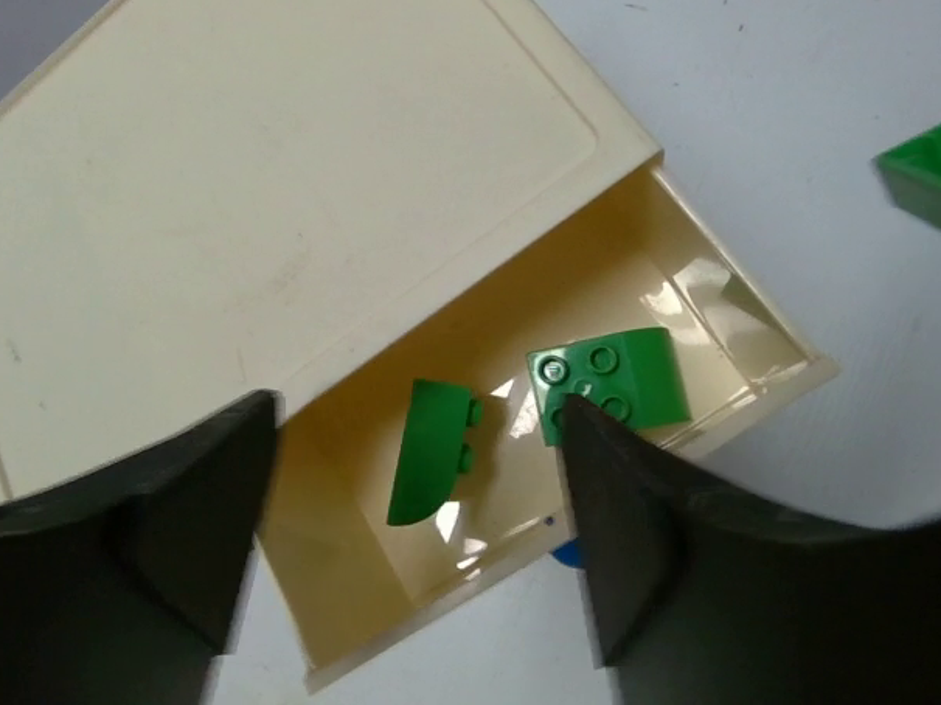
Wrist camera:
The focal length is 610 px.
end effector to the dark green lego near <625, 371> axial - 3.3 centimeters
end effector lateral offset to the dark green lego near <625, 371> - 6.4 centimeters to the right
